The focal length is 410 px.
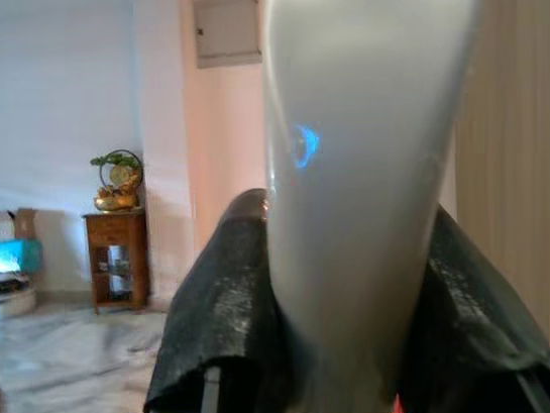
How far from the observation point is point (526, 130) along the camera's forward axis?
0.814 m

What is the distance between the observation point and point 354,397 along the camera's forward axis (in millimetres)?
65

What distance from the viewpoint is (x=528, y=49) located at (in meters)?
0.799

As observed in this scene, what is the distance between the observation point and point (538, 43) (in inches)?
31.21

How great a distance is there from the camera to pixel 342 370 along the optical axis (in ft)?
0.204

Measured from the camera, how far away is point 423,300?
60 mm

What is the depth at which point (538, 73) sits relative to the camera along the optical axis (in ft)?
2.625

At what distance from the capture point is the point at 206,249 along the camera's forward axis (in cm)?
6.5

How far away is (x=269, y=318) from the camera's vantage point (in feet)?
0.182
